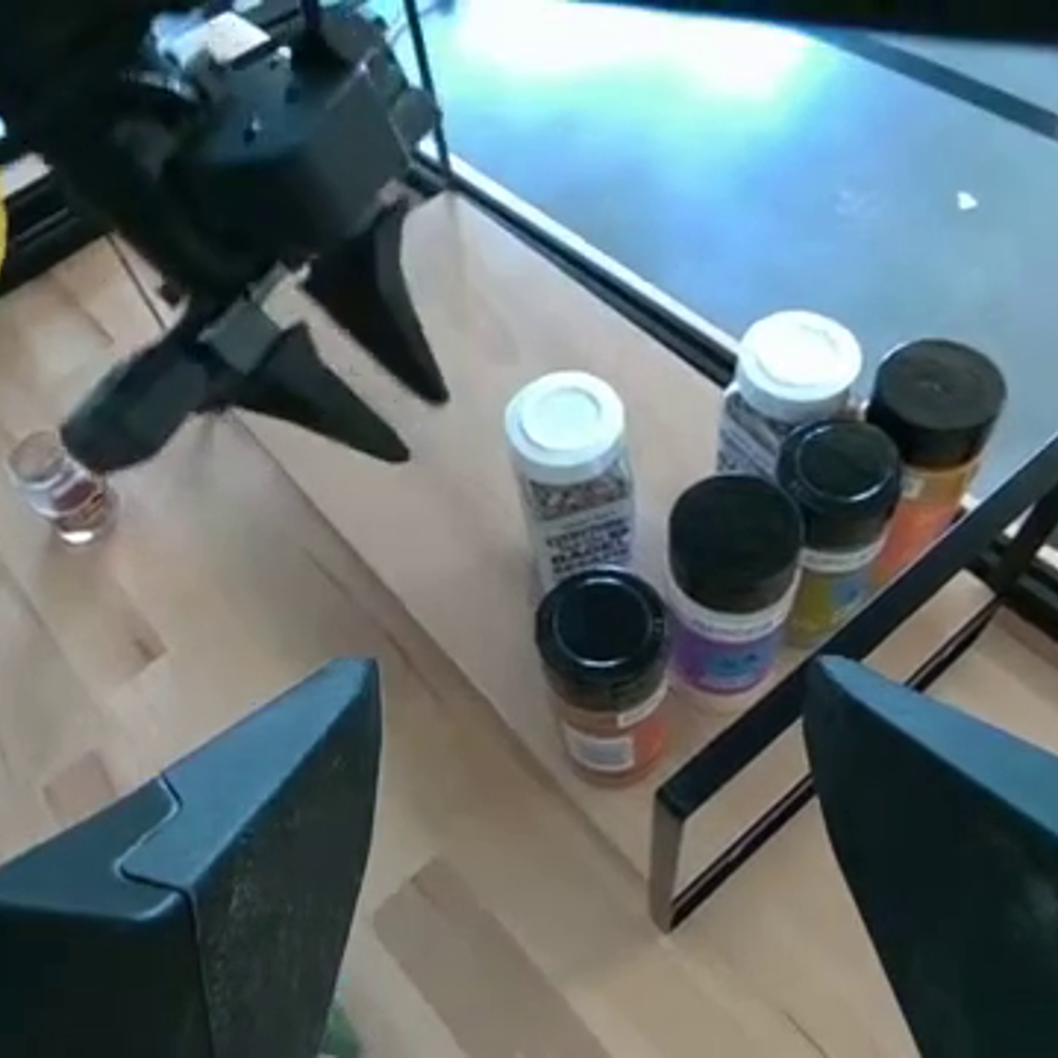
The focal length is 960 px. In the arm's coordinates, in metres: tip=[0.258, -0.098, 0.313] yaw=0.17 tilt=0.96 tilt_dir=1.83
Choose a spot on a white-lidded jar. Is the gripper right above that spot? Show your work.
White-lidded jar: pixel (565, 421)
Spot straight below the gripper: (643, 1036)
Error right in the picture ~ -0.011 m
Error up in the picture ~ 0.149 m
Picture right, in the arm's axes = (cos(yaw), sin(yaw)) = (cos(0.17), sin(0.17)) = (0.986, 0.169)
Picture up, in the arm's axes = (-sin(yaw), cos(yaw)) = (-0.169, 0.986)
Move = error right * picture right + error up * picture up = -0.011 * (0.986, 0.169) + 0.149 * (-0.169, 0.986) = (-0.036, 0.145) m
Goal = tip + move = (0.258, -0.098) + (-0.036, 0.145) = (0.222, 0.047) m
Length of the move = sqrt((-0.036)**2 + 0.145**2) = 0.149 m
Lined up (within 0.02 m)? 0.149 >= 0.02, so no
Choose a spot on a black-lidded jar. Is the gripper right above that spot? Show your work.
Black-lidded jar: pixel (736, 533)
Spot straight below the gripper: (643, 1036)
Error right in the picture ~ 0.042 m
Error up in the picture ~ 0.133 m
Picture right, in the arm's axes = (cos(yaw), sin(yaw)) = (cos(0.17), sin(0.17)) = (0.986, 0.169)
Picture up, in the arm's axes = (-sin(yaw), cos(yaw)) = (-0.169, 0.986)
Move = error right * picture right + error up * picture up = 0.042 * (0.986, 0.169) + 0.133 * (-0.169, 0.986) = (0.019, 0.138) m
Goal = tip + move = (0.258, -0.098) + (0.019, 0.138) = (0.277, 0.040) m
Length of the move = sqrt(0.019**2 + 0.138**2) = 0.139 m
Lined up (within 0.02 m)? 0.139 >= 0.02, so no
